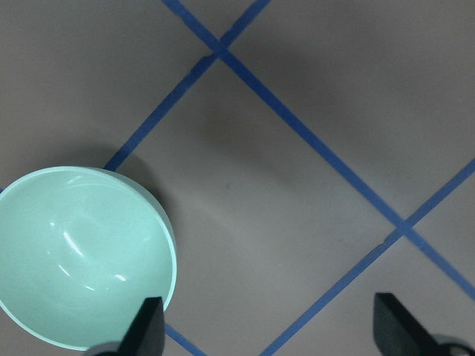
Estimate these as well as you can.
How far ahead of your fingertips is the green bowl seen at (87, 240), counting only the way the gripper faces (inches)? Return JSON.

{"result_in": 6.0}

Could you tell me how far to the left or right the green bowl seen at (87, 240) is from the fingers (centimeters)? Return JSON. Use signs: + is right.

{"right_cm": -15.2}

